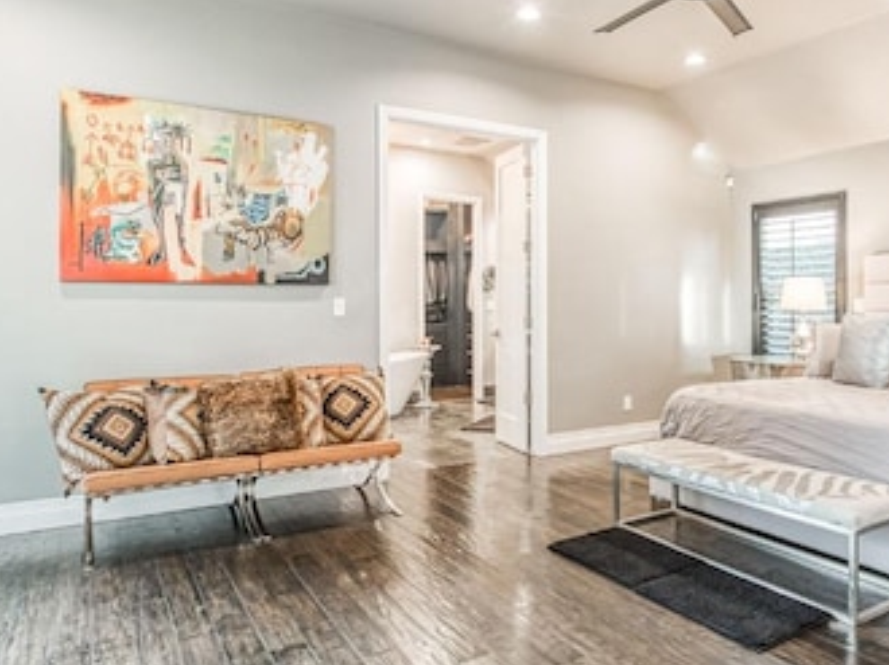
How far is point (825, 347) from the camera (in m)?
4.707
